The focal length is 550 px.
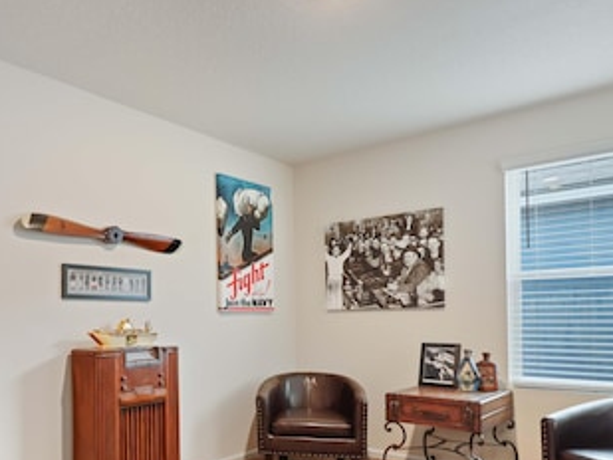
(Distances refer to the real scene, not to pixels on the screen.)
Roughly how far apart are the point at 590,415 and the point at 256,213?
9.40 ft

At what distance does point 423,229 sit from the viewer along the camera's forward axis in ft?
15.9

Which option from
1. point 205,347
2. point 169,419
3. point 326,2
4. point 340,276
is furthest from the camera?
point 340,276

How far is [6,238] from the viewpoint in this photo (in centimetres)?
290

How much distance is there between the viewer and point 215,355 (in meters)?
4.37

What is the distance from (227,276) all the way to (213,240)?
331mm

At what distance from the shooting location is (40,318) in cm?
302

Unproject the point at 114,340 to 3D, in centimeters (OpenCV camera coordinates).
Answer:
(-123, 70, 328)

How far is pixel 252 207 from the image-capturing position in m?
5.00

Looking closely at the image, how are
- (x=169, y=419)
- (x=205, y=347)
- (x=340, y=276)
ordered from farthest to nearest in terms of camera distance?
(x=340, y=276) → (x=205, y=347) → (x=169, y=419)

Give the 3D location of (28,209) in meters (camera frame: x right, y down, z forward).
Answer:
(-1.66, -0.14, 3.05)

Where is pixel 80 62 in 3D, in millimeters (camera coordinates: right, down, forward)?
(-1338, -986, 3161)

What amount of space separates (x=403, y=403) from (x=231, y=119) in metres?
2.45

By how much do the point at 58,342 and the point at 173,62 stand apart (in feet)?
6.01

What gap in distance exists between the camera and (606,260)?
431 cm

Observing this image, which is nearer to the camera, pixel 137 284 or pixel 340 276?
pixel 137 284

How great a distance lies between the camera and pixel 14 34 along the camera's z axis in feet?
9.15

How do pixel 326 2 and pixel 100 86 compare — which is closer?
pixel 326 2

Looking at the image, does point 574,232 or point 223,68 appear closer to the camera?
point 223,68

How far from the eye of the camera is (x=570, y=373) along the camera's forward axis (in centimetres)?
427

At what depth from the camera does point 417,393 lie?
4.05 meters

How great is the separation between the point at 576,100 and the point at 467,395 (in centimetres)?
219

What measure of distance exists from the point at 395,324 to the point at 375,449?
3.62 feet
